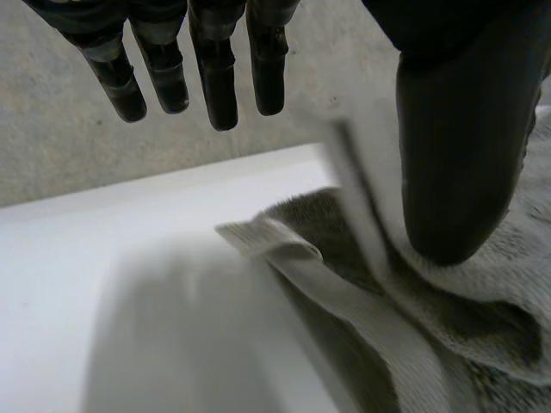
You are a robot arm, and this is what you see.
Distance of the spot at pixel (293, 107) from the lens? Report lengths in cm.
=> It's 63.6 centimeters away.
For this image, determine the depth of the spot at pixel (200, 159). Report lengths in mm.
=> 597 millimeters or so.
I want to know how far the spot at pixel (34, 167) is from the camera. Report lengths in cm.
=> I'd say 50.9 centimeters.
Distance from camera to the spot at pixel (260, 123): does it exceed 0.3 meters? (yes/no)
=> yes
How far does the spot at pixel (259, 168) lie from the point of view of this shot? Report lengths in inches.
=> The depth is 21.2 inches.
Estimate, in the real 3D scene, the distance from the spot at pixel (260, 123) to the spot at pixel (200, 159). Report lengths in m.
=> I'd say 0.129 meters.
